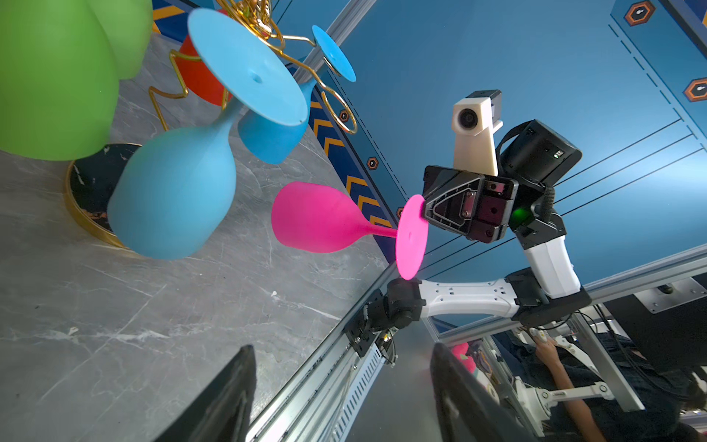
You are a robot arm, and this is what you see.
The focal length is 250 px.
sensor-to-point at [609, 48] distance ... 22.3 inches
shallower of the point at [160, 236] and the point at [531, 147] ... the point at [160, 236]
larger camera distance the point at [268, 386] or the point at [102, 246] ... the point at [268, 386]
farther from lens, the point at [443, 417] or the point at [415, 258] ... the point at [415, 258]
